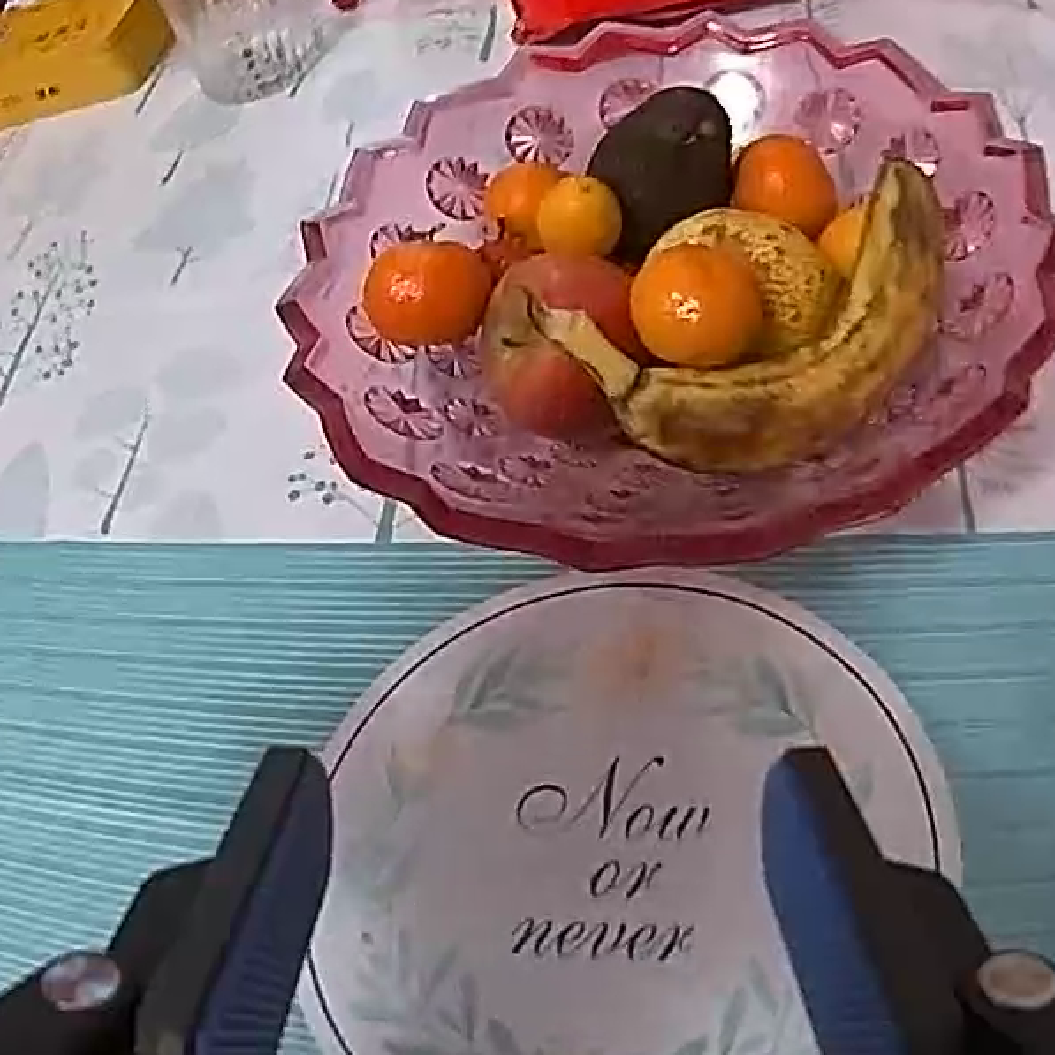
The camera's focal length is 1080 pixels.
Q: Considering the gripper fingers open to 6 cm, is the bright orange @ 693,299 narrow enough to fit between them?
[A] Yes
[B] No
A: A
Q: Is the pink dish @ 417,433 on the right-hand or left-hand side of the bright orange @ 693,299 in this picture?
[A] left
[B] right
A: A
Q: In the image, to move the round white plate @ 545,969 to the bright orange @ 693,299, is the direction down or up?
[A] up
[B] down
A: A
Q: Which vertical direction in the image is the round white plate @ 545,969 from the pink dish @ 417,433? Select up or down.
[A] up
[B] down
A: B
